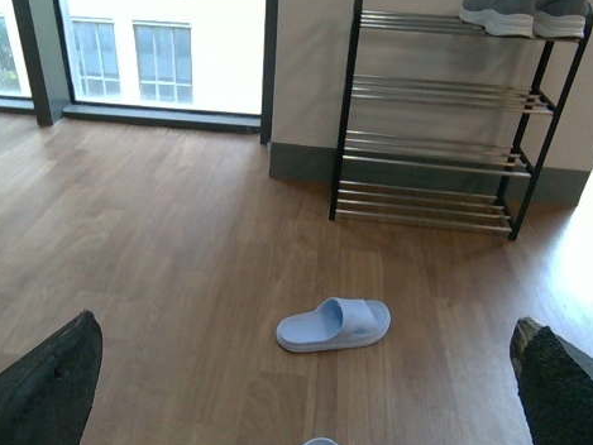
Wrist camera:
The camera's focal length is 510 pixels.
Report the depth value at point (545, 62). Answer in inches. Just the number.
48.8
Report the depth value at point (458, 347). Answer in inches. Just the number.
35.5
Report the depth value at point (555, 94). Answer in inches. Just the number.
50.2
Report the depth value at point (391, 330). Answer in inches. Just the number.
36.3
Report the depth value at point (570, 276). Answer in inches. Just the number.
43.3
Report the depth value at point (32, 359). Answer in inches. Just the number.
3.1
